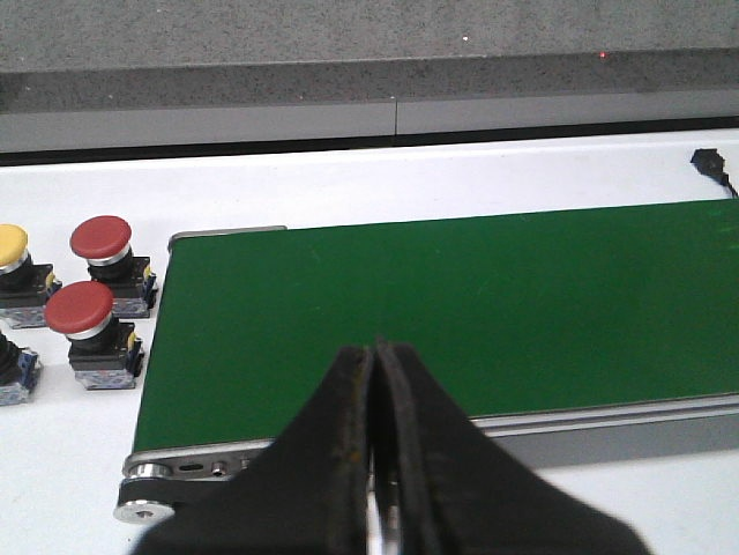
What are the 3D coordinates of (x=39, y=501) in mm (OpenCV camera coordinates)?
(-191, 144, 329)

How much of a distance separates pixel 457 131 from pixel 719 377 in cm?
33.6

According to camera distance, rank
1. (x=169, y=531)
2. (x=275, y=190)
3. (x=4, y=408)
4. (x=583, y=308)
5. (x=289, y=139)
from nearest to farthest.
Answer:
(x=169, y=531), (x=583, y=308), (x=4, y=408), (x=275, y=190), (x=289, y=139)

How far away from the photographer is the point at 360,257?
37.1 centimetres

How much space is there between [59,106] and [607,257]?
0.473 m

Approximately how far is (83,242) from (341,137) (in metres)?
0.269

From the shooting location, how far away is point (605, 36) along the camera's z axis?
1.706 feet

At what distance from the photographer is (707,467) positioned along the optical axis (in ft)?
1.127

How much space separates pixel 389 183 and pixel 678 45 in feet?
0.929

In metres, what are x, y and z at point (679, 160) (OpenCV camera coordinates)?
(0.297, -0.088, 0.550)

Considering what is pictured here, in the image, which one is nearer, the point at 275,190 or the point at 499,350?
the point at 499,350

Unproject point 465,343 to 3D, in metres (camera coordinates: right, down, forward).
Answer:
(0.055, 0.053, 0.324)

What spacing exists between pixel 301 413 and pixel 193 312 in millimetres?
270

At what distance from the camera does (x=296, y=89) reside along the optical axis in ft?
1.674

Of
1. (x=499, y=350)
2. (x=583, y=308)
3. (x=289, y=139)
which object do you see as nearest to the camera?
(x=499, y=350)

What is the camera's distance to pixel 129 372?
1.210 feet

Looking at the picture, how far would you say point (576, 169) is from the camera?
541 mm

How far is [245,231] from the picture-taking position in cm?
38.6

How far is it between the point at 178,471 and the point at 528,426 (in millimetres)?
180

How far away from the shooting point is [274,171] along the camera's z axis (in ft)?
1.773

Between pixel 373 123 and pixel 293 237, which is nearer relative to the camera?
pixel 293 237

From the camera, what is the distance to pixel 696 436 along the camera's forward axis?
33.9cm
